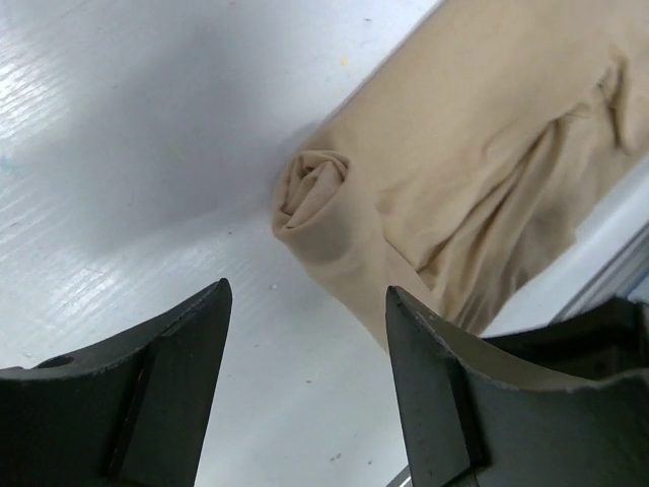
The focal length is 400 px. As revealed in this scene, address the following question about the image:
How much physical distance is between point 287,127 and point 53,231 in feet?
0.354

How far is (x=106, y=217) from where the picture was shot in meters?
0.163

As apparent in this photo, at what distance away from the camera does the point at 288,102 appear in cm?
18.3

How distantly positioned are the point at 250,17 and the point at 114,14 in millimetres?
51

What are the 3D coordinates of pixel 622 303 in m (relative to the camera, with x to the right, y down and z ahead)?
(0.159, 0.031, 0.208)

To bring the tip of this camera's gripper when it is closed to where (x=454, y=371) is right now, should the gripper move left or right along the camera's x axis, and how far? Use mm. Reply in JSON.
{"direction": "right", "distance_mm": 31}

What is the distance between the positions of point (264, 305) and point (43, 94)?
0.134 meters

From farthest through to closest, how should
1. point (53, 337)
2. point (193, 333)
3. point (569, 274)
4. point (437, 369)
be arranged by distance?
point (569, 274) > point (53, 337) > point (193, 333) > point (437, 369)

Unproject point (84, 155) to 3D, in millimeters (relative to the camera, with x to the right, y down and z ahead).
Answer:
(-92, -35, 152)

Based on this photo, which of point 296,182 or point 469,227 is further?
point 469,227

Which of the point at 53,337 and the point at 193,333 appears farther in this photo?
the point at 53,337

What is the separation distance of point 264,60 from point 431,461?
0.527 feet

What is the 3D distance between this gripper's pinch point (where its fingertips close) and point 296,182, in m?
0.065

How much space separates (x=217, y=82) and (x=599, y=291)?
0.428m

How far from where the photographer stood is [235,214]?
0.623ft

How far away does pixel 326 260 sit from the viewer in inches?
7.66

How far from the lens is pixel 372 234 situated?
0.200 meters

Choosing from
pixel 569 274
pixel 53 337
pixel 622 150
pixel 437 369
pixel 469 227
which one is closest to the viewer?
pixel 437 369

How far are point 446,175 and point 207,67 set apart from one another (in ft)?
0.492

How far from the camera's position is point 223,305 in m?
0.141

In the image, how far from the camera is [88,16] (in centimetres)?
13.7

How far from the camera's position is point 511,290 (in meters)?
0.317

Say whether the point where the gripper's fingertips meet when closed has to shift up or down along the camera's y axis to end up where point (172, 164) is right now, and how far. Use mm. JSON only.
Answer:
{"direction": "up", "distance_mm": 52}

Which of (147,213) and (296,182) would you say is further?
(296,182)

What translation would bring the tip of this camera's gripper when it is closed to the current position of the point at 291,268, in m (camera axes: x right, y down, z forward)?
(-0.011, -0.006, 0.068)

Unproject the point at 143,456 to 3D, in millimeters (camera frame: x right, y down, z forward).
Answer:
(-37, 43, 81)

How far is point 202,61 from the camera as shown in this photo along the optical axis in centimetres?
15.9
